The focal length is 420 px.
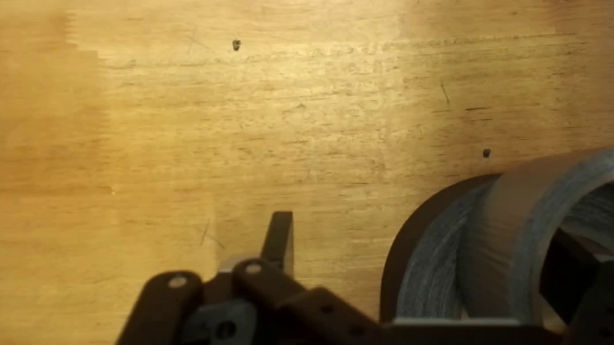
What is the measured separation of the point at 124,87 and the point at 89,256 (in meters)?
0.09

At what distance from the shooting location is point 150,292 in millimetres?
106

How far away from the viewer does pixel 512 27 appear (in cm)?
22.0

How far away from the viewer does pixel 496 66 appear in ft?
0.72

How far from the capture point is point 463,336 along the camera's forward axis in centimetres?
9.1

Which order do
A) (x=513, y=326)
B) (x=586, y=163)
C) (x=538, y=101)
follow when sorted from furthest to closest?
(x=538, y=101)
(x=586, y=163)
(x=513, y=326)

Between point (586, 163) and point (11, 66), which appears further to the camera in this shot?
point (11, 66)

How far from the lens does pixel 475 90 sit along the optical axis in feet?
0.72

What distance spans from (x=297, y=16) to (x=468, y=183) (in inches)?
4.89

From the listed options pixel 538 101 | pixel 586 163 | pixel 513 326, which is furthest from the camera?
pixel 538 101

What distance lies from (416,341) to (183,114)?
17.8cm

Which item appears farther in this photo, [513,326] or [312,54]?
[312,54]

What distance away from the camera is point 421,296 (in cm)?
17.0

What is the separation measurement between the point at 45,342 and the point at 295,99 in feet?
0.59

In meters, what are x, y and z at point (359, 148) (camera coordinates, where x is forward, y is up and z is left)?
(0.221, 0.013, -0.028)

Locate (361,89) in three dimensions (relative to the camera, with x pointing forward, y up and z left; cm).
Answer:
(22.2, 4.4, -2.9)

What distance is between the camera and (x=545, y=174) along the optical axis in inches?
5.38

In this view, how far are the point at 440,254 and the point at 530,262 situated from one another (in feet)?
0.15

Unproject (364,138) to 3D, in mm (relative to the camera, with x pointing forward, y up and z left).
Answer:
(221, 18, -30)

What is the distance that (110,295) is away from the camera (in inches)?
8.79

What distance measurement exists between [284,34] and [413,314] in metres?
0.15

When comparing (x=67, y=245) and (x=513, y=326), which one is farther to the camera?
(x=67, y=245)

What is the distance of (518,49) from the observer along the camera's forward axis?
21.9 centimetres
